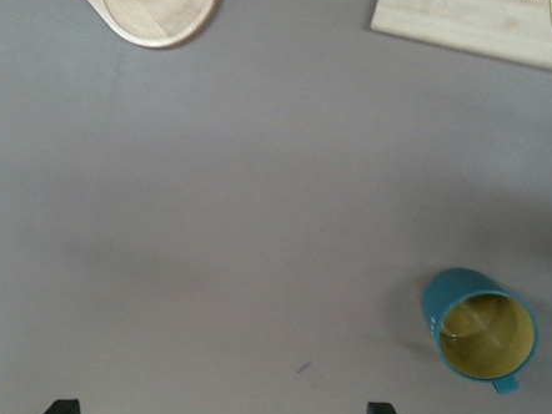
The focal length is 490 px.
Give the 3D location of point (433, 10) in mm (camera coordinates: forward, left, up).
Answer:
(470, -146, 182)

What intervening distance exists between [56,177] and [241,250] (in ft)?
0.77

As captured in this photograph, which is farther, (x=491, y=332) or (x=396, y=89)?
(x=396, y=89)

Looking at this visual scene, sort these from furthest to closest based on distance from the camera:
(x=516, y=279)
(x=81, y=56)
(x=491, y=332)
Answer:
(x=81, y=56)
(x=516, y=279)
(x=491, y=332)

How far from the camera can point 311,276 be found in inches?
20.65

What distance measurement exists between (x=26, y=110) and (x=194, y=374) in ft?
1.19

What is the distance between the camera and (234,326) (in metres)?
0.54

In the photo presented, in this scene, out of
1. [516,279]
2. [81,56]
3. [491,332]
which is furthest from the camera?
[81,56]

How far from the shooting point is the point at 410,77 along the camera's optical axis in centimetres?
49.4

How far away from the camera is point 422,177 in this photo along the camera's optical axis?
19.69 inches

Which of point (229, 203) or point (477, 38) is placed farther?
point (229, 203)

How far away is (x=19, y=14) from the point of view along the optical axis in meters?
0.54

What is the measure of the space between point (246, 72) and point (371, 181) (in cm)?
17.2

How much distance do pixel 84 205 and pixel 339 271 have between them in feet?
0.99

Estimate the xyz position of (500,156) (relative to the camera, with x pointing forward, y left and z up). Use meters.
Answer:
(0.488, -0.219, 0.049)

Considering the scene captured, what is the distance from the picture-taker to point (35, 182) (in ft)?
1.84

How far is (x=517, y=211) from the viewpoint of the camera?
19.31 inches

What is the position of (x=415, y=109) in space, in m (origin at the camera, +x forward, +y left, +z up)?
(0.496, -0.137, 0.096)

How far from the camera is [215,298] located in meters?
0.54

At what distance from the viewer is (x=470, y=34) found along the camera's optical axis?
1.535 feet

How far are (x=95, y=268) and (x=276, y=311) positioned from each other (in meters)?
0.22

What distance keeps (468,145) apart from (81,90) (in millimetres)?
416

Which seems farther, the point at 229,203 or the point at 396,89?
the point at 229,203
